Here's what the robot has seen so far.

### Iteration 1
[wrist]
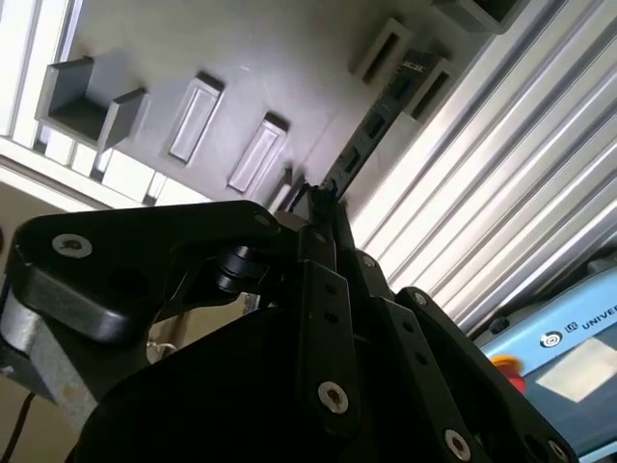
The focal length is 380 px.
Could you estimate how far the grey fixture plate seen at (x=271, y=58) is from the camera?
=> 22.8 cm.
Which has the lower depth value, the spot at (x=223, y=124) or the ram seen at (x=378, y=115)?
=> The ram seen at (x=378, y=115).
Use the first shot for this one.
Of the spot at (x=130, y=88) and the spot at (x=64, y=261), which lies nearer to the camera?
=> The spot at (x=64, y=261).

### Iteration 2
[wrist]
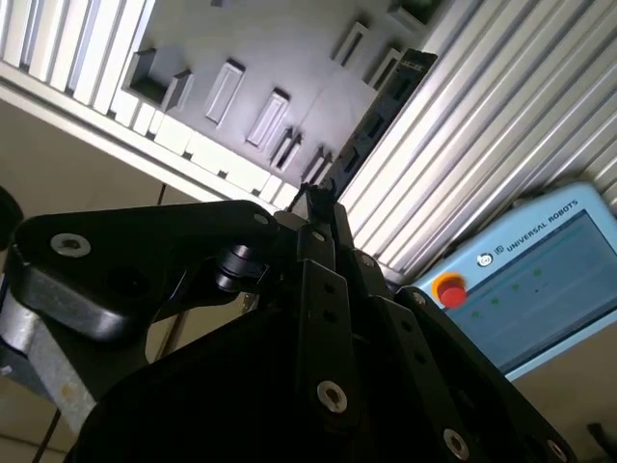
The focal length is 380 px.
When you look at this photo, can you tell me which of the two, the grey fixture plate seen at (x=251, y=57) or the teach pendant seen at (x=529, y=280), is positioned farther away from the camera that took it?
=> The teach pendant.
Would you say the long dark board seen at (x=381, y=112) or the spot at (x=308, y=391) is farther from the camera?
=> The long dark board seen at (x=381, y=112).

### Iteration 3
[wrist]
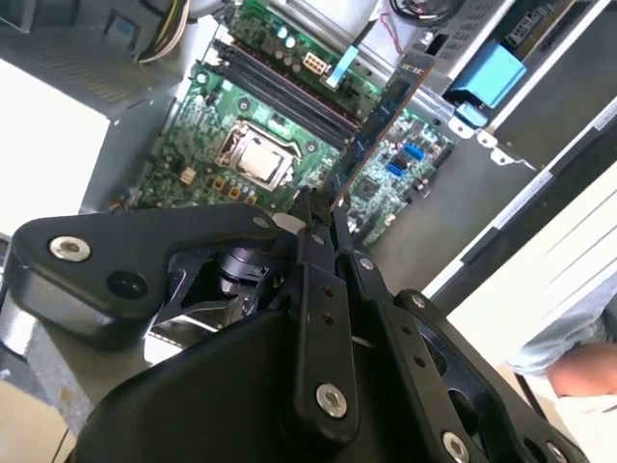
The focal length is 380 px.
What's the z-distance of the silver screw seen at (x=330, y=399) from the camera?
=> 6.3 cm.
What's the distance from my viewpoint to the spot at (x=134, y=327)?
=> 6.5 cm.
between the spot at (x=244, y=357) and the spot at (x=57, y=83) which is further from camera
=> The spot at (x=57, y=83).
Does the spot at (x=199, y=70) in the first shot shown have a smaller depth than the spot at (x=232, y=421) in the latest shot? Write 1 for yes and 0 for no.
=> 0
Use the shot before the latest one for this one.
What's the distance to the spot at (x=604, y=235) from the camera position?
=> 39.7 cm.

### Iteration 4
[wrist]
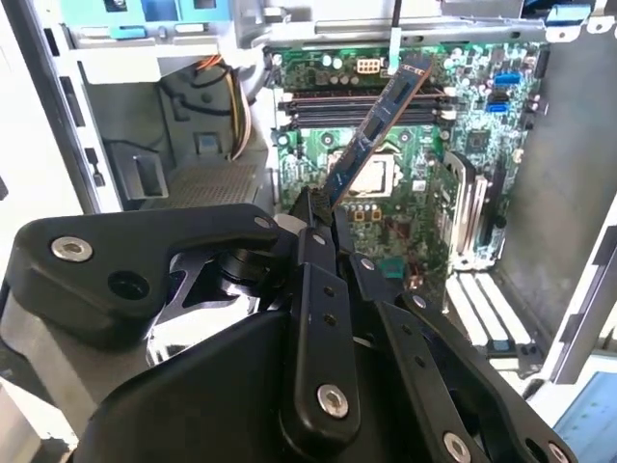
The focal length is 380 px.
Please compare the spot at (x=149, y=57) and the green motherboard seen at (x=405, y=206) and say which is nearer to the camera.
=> The spot at (x=149, y=57).
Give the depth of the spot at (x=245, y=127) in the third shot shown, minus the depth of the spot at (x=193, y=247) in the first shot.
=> 27.7 cm.

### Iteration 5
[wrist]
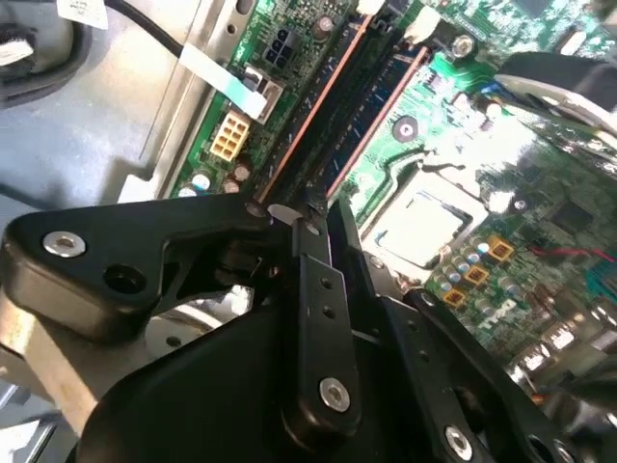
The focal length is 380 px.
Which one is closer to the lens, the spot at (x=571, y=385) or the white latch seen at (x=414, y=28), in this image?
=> The white latch seen at (x=414, y=28).
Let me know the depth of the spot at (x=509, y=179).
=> 18.7 cm.
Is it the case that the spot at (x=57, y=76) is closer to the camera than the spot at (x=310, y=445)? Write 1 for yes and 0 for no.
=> 0
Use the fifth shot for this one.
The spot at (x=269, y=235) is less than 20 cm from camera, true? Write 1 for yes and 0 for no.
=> 1
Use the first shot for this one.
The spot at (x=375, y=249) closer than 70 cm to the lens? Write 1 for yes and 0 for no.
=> 1

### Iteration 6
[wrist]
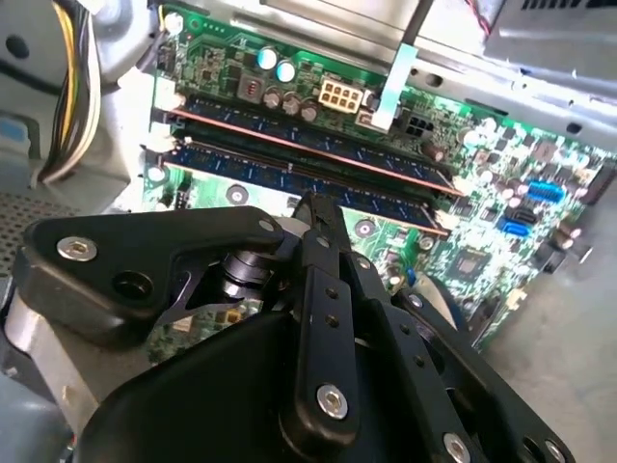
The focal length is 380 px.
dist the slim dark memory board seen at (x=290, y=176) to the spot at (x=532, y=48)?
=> 11.5 cm.
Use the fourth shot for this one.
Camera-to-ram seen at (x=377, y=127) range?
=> 15.2 cm.
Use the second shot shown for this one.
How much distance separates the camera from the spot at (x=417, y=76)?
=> 13.9 cm.
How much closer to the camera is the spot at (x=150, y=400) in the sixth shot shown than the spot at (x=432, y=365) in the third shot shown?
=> 2.6 cm.
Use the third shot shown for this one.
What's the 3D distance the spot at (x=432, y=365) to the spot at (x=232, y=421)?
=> 4.4 cm.
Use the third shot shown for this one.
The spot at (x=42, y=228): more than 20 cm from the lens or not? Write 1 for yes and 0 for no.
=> 0
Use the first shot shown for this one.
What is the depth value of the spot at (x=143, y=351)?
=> 7.0 cm.
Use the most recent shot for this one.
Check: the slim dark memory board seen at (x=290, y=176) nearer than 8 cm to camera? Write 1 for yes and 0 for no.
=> 0
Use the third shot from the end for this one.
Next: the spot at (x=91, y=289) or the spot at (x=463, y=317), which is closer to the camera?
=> The spot at (x=91, y=289).
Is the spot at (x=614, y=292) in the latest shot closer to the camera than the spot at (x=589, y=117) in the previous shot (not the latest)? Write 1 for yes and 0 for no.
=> 0
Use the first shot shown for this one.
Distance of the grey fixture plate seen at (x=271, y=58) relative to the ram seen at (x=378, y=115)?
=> 10.6 cm.
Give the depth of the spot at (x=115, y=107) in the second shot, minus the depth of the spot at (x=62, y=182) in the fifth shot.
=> 16.8 cm.
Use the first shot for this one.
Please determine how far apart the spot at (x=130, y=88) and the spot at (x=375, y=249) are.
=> 20.6 cm.
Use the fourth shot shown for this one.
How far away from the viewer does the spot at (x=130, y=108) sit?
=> 28.3 cm.
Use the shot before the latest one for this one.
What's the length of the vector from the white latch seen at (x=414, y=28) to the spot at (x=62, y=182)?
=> 18.4 cm.
